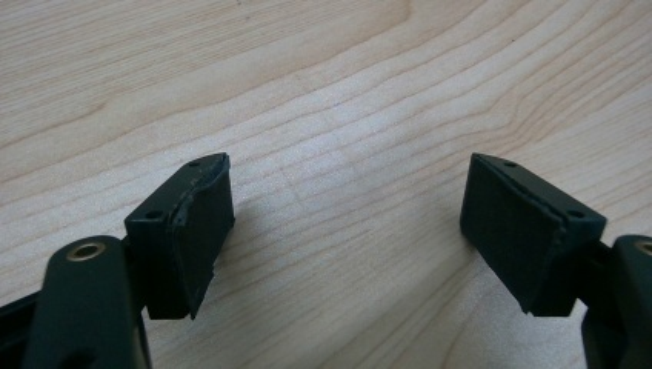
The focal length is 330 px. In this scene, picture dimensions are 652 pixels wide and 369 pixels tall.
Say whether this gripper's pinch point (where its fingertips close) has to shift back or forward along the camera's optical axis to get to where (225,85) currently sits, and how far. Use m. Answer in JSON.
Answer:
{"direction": "forward", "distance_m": 0.020}

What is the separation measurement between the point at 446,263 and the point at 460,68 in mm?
79

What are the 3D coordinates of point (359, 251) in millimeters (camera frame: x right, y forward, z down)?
(10, 102, 20)

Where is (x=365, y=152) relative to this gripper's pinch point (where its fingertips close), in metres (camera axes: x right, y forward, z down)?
(0.009, 0.008, -0.006)

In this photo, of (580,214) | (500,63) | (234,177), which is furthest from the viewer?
(500,63)

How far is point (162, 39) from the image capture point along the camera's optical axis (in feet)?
0.449

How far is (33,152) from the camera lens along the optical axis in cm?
11.4

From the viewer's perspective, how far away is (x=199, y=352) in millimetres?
90

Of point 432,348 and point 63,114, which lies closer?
point 432,348

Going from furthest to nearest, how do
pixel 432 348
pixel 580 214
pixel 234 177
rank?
pixel 234 177
pixel 432 348
pixel 580 214

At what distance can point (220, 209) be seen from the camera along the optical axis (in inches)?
3.29

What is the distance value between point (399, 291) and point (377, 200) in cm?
2.9

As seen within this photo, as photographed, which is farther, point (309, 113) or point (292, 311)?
point (309, 113)

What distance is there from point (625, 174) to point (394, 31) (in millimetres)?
100

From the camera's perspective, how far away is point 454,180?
112 mm

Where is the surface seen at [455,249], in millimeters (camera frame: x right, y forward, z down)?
(40, 102, 20)

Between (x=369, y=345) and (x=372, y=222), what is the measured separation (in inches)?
1.39

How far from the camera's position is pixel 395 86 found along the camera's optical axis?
0.128 metres

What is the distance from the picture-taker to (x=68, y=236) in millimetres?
102

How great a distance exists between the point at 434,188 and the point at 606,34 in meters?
0.111

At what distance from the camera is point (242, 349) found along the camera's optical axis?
0.090m

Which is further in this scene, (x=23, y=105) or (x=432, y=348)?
(x=23, y=105)

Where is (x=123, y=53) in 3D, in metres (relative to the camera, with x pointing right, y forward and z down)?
(-0.082, 0.133, -0.053)

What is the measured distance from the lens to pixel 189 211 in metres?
0.069

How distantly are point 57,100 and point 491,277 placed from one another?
0.532ft

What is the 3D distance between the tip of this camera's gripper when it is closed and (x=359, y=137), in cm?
1.8

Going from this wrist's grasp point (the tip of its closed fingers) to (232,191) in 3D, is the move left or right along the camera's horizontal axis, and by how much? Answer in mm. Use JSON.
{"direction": "left", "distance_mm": 35}
